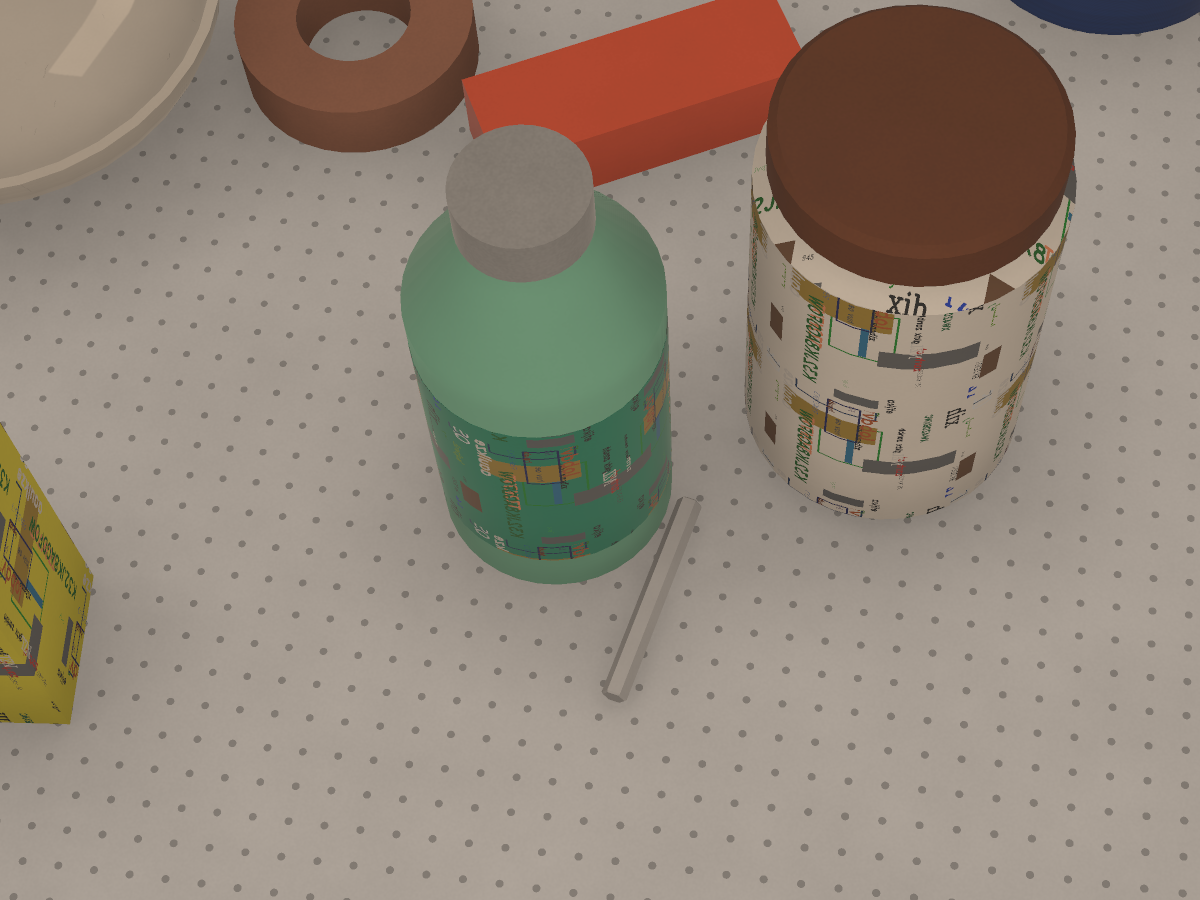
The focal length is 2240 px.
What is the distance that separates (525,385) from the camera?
18.68 inches

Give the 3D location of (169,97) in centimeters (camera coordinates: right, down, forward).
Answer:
(-11.4, -9.3, 59.3)

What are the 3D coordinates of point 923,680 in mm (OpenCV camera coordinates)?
(79, 56, 546)

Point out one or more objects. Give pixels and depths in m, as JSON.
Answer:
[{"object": "bottle", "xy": [542, 360], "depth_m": 0.471}]

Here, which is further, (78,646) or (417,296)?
(78,646)

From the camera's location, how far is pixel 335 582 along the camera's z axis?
0.56 metres

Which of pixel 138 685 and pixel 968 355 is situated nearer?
pixel 968 355

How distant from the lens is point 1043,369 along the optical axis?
584 millimetres

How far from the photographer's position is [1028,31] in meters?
0.63

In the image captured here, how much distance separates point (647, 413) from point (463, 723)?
3.75 inches

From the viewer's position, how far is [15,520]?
1.653ft

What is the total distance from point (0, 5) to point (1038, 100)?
324mm

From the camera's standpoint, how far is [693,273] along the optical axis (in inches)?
23.66

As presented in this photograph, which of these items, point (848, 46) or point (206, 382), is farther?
point (206, 382)

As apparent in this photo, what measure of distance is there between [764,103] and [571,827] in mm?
205

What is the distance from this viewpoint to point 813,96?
0.47 m

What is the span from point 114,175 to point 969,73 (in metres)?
0.26

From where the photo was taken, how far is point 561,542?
539 millimetres
